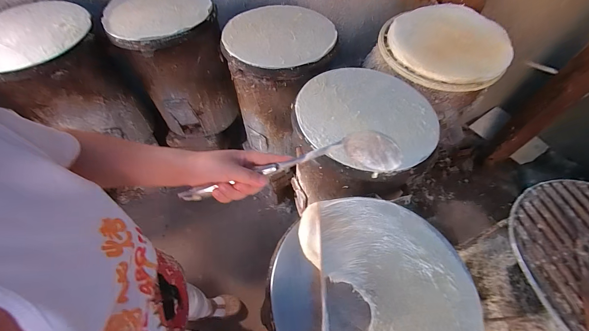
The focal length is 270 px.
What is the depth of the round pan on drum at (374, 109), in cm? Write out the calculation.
Edge pixels: (297, 95), (440, 133)
True size ~ 39.4 cm
Size in pixels = sqrt((440 - 297)**2 + (133 - 95)**2) = 148 px
Depth = focal length * true size / size in pixels = 270 * 39.4 / 148 = 71.9 cm
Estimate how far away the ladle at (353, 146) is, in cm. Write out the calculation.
Edge pixels: (177, 193), (401, 159)
True size ~ 34.9 cm
Size in pixels = sqrt((401 - 177)**2 + (193 - 159)**2) = 227 px
Depth = focal length * true size / size in pixels = 270 * 34.9 / 227 = 41.5 cm
